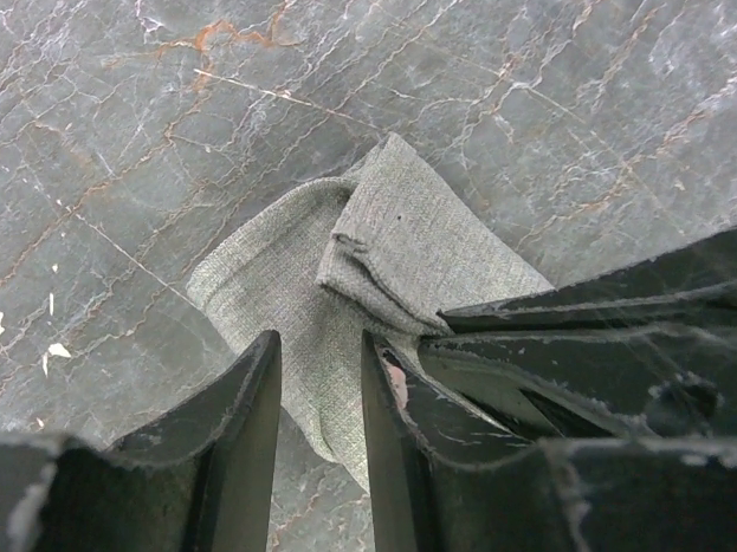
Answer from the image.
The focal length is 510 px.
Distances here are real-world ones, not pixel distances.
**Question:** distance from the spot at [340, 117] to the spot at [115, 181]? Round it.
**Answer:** 0.09 meters.

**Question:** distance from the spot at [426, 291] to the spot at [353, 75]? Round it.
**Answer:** 0.09 meters.

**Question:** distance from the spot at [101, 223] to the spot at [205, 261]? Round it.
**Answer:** 0.05 meters.

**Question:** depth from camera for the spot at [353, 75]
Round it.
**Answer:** 0.20 meters.

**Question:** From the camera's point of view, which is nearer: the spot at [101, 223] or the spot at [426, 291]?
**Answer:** The spot at [426, 291].

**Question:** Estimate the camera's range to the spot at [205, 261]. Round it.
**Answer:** 0.17 meters.

